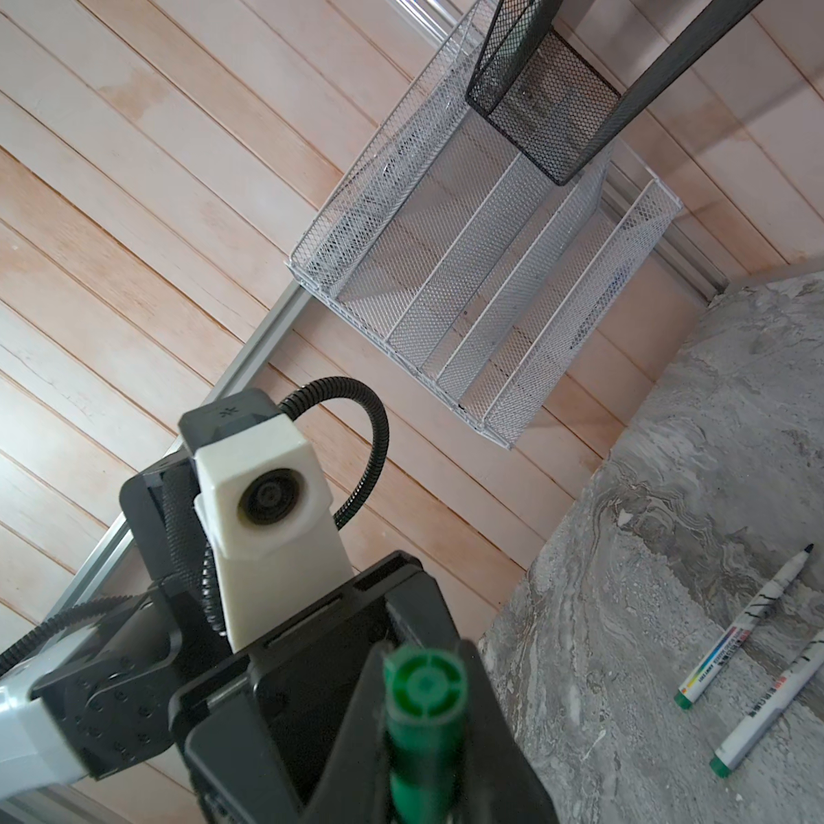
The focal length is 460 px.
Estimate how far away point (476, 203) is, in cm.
56.1
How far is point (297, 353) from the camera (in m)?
0.609
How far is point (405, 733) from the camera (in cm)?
6.2
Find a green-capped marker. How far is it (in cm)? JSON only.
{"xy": [426, 679], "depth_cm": 6.3}
